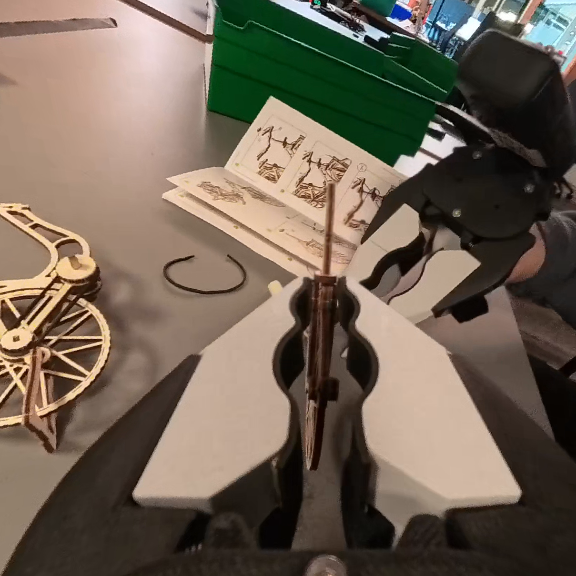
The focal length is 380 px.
1. Next: the surface at (569, 409) or the surface at (473, 372), which is closer to the camera?
the surface at (473, 372)
2. Next: the surface at (102, 268) or the surface at (373, 376), which is closer to the camera?
the surface at (373, 376)
3. Next: the surface at (77, 222) or the surface at (162, 160), which is closer to the camera?
the surface at (77, 222)
4. Could you work out the distance between the surface at (102, 268) and the surface at (473, 372)?
8.8 inches
5. Estimate the camera's range to the surface at (338, 221).
14.6 inches
